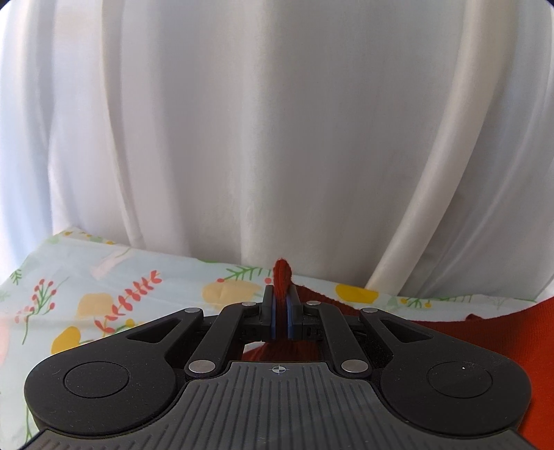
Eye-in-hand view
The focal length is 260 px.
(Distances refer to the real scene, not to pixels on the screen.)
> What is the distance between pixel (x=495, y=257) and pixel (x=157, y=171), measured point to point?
0.539 m
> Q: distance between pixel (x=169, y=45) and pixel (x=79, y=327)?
0.344 m
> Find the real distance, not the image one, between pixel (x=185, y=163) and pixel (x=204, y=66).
0.122 m
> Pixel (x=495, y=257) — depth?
0.316 m
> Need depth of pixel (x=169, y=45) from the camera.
0.211 m
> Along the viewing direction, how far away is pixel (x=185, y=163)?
0.302 m
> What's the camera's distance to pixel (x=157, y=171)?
0.308 m
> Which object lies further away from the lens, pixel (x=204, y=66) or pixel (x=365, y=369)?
pixel (x=204, y=66)
